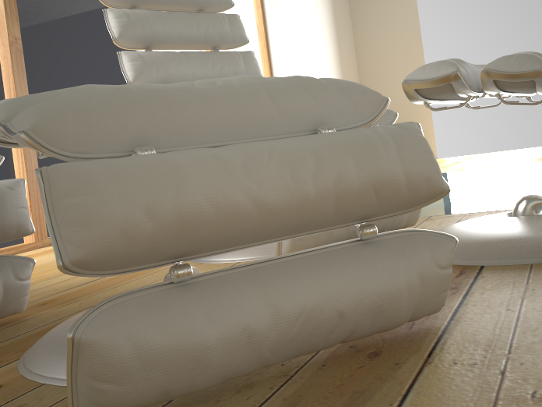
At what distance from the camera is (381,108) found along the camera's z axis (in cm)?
108

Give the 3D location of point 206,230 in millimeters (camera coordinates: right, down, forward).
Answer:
(-74, 31, 800)

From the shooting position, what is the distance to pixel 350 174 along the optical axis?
89 centimetres

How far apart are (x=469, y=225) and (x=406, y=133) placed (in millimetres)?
692

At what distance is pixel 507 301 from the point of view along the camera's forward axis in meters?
1.10

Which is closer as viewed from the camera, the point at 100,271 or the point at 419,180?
the point at 100,271

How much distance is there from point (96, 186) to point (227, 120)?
0.25 metres

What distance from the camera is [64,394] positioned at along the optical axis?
94 centimetres

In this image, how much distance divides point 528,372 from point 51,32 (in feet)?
10.1

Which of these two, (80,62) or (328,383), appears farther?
(80,62)

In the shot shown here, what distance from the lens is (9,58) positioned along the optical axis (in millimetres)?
3071

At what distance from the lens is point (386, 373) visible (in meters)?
0.85

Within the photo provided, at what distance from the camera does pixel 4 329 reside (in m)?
1.43

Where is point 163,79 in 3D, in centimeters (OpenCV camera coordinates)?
(-35, -40, 222)

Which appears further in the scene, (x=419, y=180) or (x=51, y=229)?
(x=419, y=180)

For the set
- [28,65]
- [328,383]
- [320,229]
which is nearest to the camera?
[328,383]

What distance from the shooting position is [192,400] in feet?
2.79

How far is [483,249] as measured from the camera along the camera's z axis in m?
1.44

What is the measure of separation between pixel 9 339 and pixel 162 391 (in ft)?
2.18

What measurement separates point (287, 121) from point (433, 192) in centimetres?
23

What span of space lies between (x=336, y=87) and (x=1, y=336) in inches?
32.4

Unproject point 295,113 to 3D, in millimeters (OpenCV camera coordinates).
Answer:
(36, -131, 1000)

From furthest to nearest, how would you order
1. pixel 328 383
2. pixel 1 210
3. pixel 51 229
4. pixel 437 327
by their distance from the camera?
pixel 1 210 → pixel 437 327 → pixel 328 383 → pixel 51 229
